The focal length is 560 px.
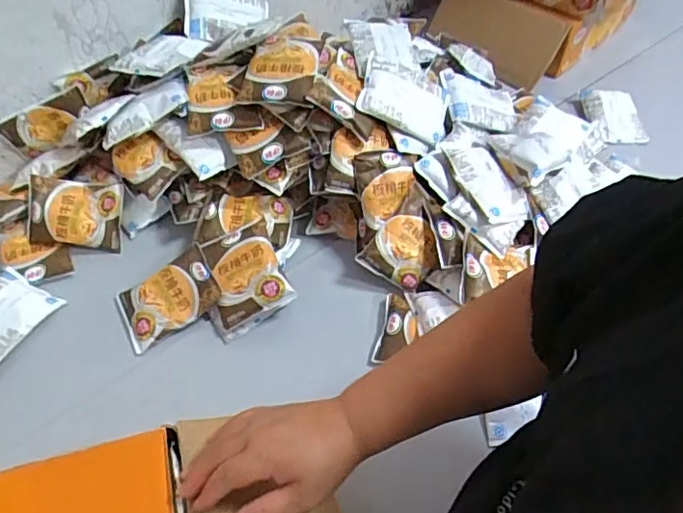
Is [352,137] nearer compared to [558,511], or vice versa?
[558,511]

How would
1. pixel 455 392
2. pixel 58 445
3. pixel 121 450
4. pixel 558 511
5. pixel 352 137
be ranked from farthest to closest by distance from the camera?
pixel 352 137 → pixel 58 445 → pixel 121 450 → pixel 455 392 → pixel 558 511

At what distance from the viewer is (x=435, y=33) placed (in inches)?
40.07

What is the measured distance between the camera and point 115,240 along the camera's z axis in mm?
791

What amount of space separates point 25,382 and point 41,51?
17.44 inches

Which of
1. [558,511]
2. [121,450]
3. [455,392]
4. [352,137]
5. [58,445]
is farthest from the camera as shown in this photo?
[352,137]

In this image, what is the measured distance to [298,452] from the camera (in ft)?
1.45

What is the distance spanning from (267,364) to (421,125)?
0.37 m

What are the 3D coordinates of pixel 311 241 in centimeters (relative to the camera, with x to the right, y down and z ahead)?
(-4.3, -2.1, 79.2)

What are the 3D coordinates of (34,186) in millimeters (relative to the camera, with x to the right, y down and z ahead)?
(-420, -96, 761)

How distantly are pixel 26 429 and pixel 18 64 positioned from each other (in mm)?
482

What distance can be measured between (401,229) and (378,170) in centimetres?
8.3

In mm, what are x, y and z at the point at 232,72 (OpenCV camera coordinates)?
(-146, -246, 746)

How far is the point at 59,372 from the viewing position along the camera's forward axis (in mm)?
669

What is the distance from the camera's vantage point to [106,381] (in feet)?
2.18

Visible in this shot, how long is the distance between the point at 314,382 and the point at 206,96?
395 mm

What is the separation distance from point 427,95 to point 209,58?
29.5 cm

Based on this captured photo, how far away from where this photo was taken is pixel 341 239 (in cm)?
78.9

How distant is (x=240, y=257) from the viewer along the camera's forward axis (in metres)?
0.71

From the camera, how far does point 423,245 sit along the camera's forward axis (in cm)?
72.7

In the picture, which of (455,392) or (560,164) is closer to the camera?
(455,392)

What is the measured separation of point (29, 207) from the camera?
772 mm

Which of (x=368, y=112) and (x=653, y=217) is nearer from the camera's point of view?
(x=653, y=217)
